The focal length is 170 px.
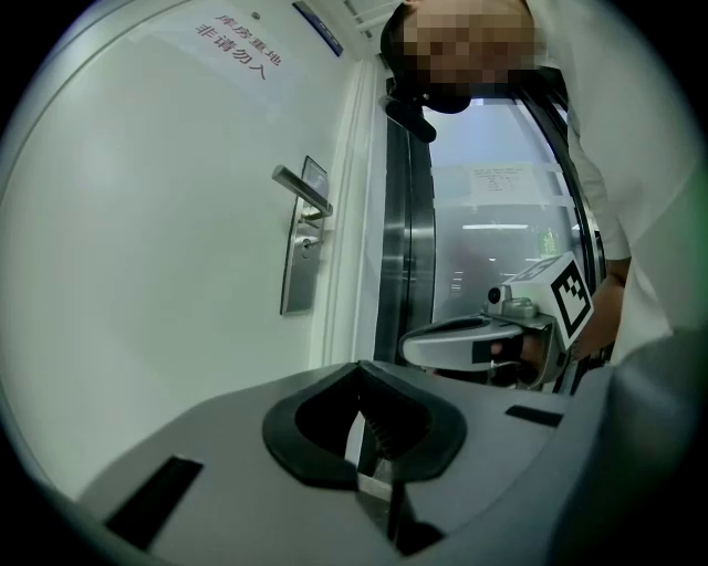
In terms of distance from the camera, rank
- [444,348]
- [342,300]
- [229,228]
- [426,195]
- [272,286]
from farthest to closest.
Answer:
[426,195] → [342,300] → [272,286] → [229,228] → [444,348]

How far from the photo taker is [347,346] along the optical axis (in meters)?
0.38

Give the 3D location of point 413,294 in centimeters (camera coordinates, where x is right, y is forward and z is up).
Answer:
(23.7, 66.4, -5.4)

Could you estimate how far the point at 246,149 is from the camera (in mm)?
194

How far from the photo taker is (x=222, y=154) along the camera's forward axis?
0.544 ft

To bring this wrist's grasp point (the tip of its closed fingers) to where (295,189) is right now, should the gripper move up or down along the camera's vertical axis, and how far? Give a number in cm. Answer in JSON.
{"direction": "up", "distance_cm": 18.9}

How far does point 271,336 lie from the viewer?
26.2 cm

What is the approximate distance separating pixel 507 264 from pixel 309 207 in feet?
2.30

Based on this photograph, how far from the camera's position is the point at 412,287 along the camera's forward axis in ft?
2.19

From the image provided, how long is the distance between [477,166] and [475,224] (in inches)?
12.09

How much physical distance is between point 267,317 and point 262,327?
18mm

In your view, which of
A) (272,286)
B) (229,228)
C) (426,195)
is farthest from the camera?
(426,195)

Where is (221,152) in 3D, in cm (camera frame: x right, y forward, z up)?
(-19.1, 16.4, 18.6)

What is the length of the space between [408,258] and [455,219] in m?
0.26

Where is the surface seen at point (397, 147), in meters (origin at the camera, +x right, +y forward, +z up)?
(0.208, 0.683, 0.664)

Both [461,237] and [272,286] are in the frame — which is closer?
[272,286]

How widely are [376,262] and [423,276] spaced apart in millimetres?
232

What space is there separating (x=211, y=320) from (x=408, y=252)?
670 mm

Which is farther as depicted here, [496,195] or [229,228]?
[496,195]

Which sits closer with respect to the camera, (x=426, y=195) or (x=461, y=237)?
(x=461, y=237)

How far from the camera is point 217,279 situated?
7.33 inches

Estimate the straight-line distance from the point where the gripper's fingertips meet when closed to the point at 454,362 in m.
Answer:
0.07

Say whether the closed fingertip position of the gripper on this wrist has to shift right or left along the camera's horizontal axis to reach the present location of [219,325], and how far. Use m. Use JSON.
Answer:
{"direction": "left", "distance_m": 0.195}

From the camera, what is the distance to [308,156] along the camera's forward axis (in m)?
0.30

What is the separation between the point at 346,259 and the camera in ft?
1.26

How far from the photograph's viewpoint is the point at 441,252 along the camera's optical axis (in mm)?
640

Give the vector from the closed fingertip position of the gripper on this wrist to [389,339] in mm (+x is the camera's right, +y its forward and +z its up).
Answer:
(120, 487, -165)
